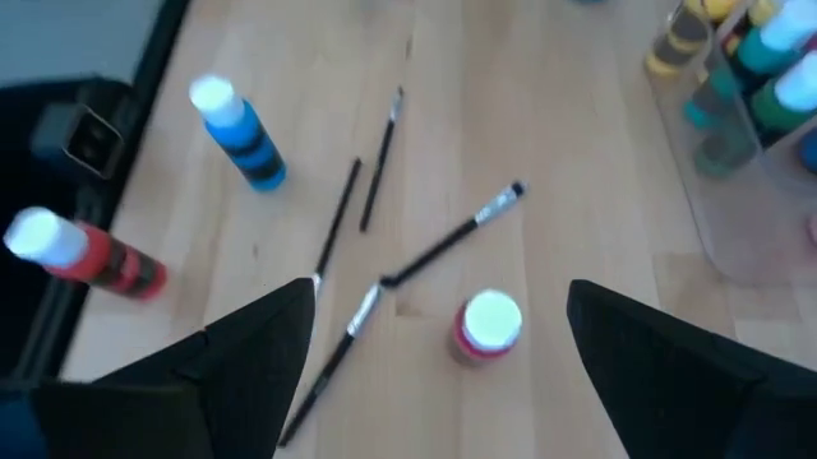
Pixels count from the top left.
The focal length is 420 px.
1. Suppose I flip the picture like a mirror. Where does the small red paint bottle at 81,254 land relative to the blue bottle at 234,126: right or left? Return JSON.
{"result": "right"}
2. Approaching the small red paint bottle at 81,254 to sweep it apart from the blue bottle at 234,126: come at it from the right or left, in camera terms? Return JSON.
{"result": "right"}
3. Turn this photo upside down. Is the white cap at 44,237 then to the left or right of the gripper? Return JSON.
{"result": "right"}
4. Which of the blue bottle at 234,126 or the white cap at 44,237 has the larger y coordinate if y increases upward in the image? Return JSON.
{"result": "the blue bottle"}
